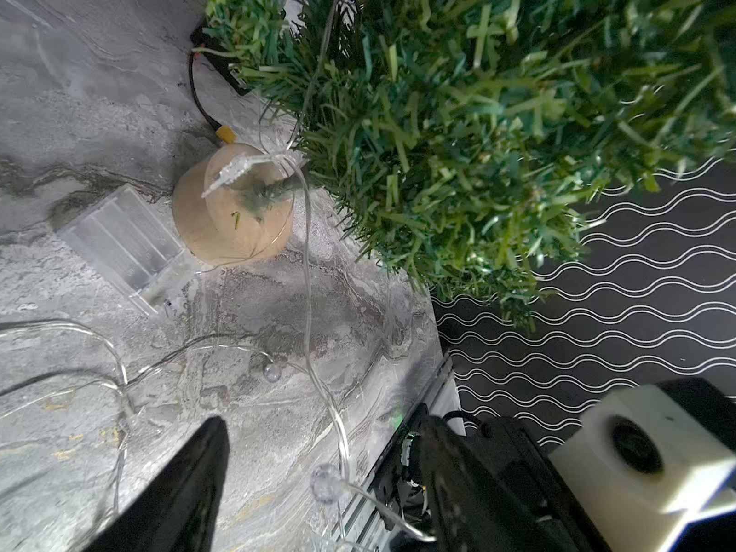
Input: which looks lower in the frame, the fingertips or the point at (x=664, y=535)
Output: the point at (x=664, y=535)
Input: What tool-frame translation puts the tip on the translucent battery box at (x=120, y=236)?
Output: left by 5.5 inches / up by 0.3 inches / forward by 5.1 inches
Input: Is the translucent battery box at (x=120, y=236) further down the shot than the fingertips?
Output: no
